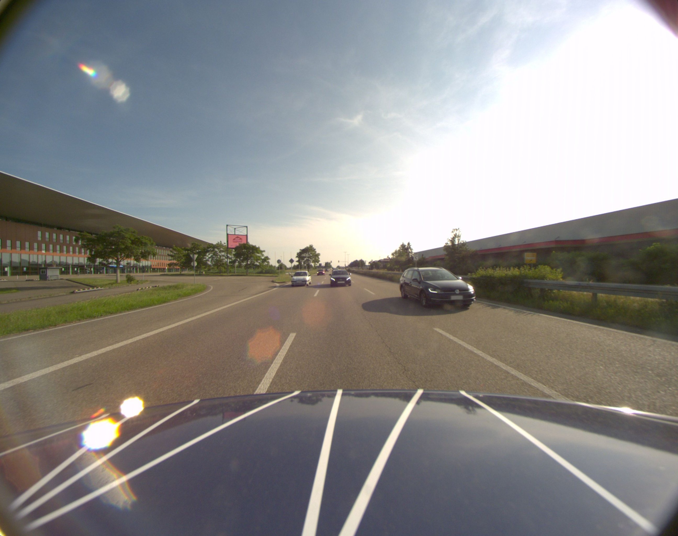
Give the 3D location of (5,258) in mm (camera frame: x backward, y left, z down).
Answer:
(-68890, 97002, -3398)

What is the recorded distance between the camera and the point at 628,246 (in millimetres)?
31428

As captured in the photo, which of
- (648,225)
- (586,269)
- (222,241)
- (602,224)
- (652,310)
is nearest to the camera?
(652,310)

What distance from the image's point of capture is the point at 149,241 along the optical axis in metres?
37.8

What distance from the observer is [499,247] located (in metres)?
49.9

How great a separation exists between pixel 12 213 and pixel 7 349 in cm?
10787

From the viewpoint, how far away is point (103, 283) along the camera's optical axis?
119 feet

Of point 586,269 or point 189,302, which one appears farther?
point 586,269

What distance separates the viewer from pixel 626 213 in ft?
104

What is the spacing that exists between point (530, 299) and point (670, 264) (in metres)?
23.7

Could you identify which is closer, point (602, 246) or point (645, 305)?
point (645, 305)

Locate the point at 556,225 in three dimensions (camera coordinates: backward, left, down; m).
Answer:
(-41.64, -37.75, -7.92)

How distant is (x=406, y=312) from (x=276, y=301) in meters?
7.11

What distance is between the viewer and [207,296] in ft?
54.9

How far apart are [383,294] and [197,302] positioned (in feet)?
36.0

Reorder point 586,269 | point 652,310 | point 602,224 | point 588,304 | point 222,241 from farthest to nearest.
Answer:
point 222,241 > point 602,224 > point 586,269 > point 588,304 > point 652,310

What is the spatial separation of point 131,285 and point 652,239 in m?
64.3

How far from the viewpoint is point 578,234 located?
124ft

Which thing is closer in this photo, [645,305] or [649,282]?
[645,305]

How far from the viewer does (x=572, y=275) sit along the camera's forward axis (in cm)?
2937

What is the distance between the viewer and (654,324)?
5373mm

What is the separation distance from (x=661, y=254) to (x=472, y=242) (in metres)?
47.3

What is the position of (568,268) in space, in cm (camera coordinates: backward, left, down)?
(-2919, -2800, -21)
